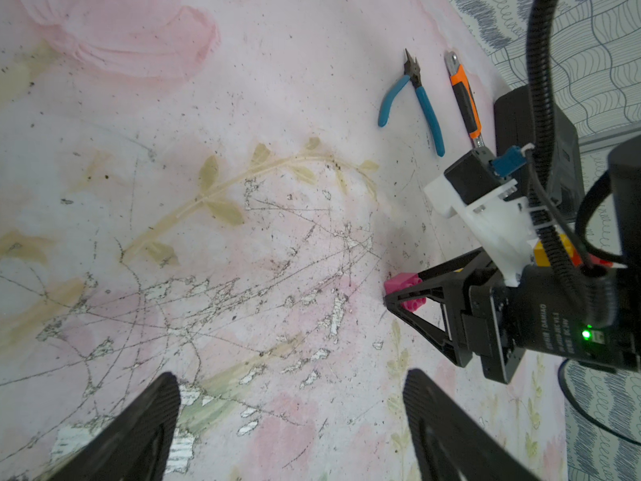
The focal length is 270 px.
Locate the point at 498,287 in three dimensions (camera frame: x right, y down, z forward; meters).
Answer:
(0.120, 0.030, 0.200)

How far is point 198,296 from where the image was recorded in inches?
6.68

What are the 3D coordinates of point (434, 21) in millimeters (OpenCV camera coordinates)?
(164, -300, 407)

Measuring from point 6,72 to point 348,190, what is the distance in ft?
0.784

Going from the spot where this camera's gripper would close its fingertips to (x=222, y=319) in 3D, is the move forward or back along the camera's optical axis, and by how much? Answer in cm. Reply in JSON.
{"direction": "forward", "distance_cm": 8.2}

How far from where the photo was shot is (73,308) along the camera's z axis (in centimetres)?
12.9

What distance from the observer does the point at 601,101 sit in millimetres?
637

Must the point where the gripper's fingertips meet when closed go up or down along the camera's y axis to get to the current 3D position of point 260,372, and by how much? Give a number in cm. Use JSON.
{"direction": "down", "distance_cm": 4.0}

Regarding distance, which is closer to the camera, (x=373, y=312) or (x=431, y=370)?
(x=373, y=312)

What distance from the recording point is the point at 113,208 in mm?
143

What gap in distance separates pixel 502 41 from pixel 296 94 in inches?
20.49

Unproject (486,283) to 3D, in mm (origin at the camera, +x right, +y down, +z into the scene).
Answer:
(112, 27, 200)

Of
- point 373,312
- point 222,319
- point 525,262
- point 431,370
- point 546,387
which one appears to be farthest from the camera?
point 546,387

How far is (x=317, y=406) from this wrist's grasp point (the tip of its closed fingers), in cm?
14.8

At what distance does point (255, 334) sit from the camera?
0.632ft

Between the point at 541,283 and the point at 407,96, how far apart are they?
24.6 cm

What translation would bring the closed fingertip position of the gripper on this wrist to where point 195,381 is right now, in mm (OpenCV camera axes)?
(-69, 35, 69)

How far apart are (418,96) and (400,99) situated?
0.127ft

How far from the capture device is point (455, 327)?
8.52 inches

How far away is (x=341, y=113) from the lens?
26.8cm

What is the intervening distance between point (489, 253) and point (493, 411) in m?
0.319

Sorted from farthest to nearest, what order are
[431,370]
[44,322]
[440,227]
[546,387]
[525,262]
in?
[546,387]
[440,227]
[431,370]
[525,262]
[44,322]

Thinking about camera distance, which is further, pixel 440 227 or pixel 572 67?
pixel 572 67

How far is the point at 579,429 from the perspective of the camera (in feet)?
2.133

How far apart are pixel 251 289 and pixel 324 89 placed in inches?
7.41

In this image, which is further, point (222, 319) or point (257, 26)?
point (257, 26)

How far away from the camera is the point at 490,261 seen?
0.754 ft
